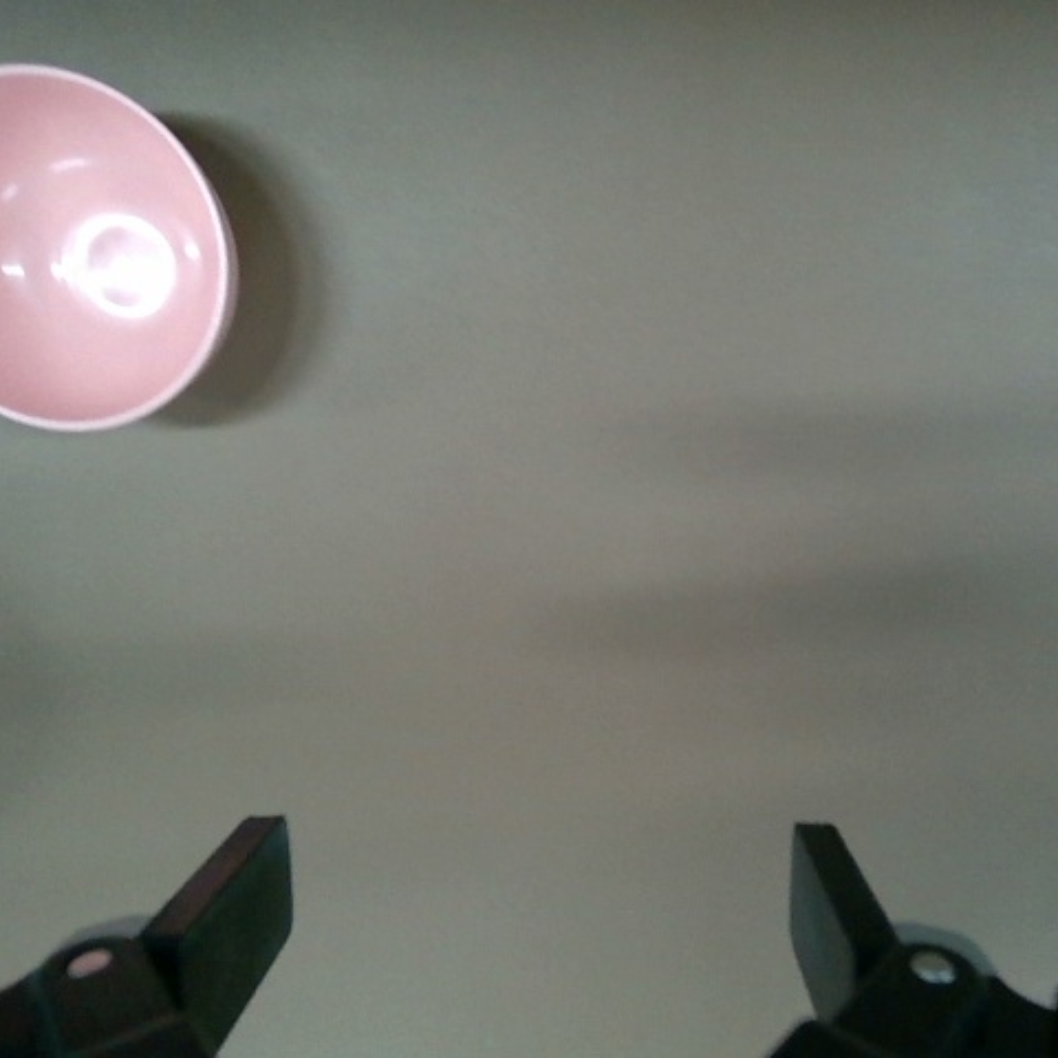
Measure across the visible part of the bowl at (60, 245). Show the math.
Real span: about 13.5 cm
Edge pixels: (65, 71), (65, 428)
Span in the image = 428 - 71 = 357 px
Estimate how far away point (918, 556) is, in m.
0.42
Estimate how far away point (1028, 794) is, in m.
0.46
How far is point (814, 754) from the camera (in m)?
0.45
